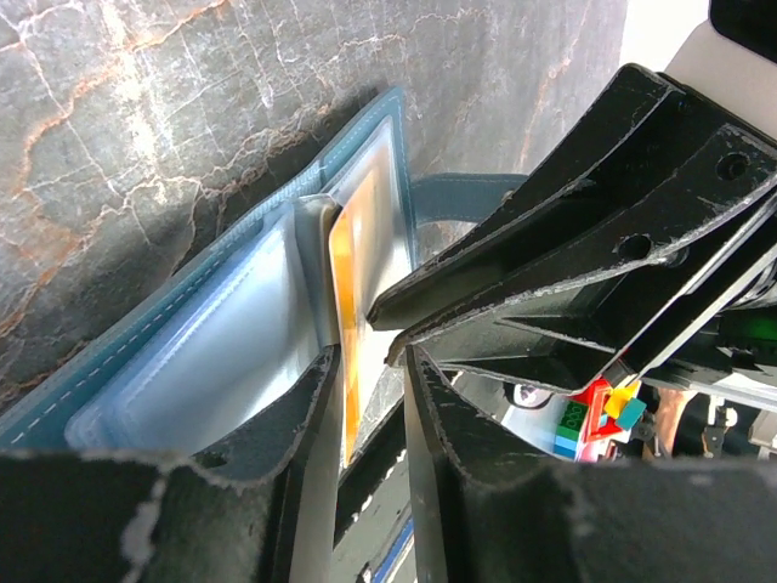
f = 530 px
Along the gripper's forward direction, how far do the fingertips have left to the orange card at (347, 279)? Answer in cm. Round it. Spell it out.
Two centimetres
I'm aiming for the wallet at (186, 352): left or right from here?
Left
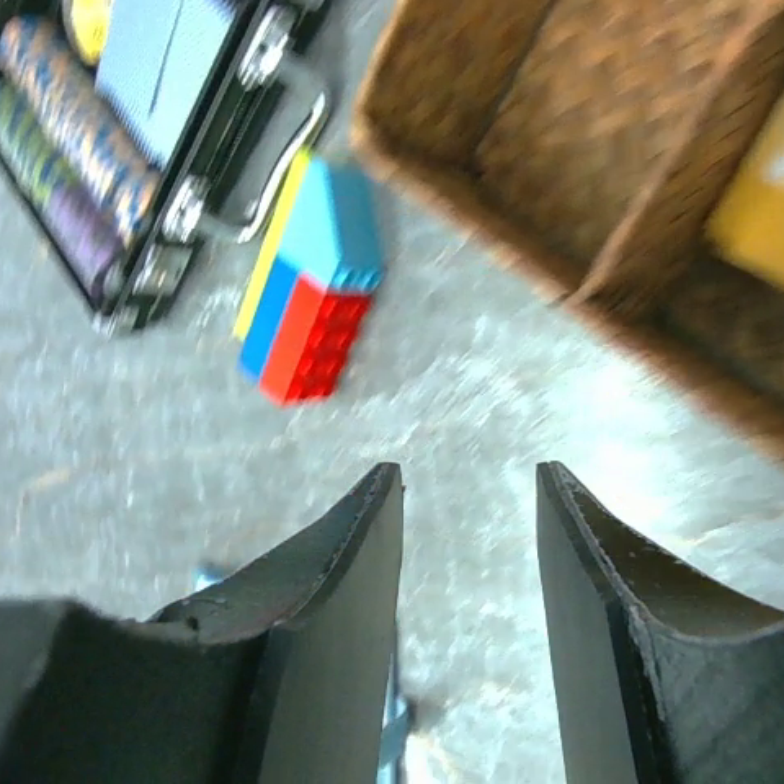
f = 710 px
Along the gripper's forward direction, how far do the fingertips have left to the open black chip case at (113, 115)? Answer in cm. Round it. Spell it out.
Thirty centimetres
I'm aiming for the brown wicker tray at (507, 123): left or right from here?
Right
